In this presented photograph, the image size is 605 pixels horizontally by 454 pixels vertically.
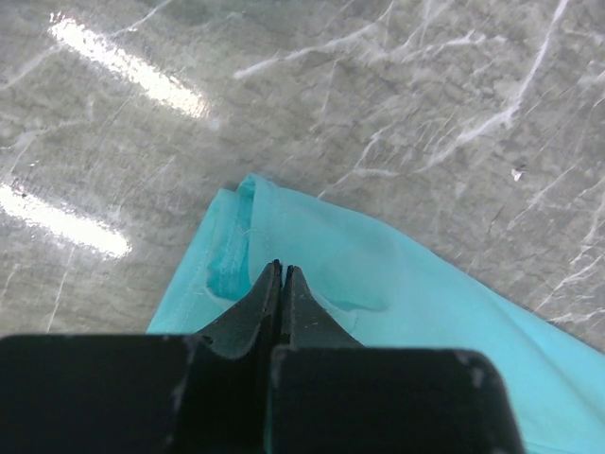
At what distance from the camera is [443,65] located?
21.8 centimetres

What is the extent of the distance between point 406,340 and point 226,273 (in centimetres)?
12.8

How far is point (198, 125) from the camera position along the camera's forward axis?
18.7 centimetres

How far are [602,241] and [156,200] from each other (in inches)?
12.92

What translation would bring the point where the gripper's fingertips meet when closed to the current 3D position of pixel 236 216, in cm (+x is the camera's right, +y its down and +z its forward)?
(-2.9, -2.5, 5.0)

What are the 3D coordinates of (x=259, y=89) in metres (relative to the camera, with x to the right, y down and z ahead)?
(-0.022, -0.073, 0.192)

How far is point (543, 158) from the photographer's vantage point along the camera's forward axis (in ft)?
0.833

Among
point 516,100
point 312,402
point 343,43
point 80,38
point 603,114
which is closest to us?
point 312,402

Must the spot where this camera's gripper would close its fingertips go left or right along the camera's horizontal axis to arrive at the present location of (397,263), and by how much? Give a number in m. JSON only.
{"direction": "right", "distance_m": 0.067}

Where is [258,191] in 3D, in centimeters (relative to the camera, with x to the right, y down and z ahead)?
(-2.3, -2.0, 19.9)

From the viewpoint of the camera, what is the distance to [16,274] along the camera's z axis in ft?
0.588

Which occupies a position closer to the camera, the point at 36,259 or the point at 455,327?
the point at 36,259

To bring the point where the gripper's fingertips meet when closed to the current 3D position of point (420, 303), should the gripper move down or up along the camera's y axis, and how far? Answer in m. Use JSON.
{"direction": "down", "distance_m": 0.031}

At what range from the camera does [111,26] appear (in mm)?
168

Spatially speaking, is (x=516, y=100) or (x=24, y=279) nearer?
(x=24, y=279)

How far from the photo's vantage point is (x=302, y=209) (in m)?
0.209

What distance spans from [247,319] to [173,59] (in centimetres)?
14.5

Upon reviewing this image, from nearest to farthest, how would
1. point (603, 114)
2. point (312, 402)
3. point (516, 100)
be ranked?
point (312, 402) < point (516, 100) < point (603, 114)

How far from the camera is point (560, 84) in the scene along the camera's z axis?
24.4 cm

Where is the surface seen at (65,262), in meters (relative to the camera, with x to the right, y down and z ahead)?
(-0.118, 0.017, 0.184)

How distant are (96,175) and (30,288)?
66 mm

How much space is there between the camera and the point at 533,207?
26.1 centimetres

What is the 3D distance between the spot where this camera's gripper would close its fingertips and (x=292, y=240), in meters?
0.061

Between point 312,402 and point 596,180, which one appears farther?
point 596,180

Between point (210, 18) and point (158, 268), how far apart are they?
0.423 ft

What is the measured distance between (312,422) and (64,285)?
0.199 meters

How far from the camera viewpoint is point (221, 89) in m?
0.187
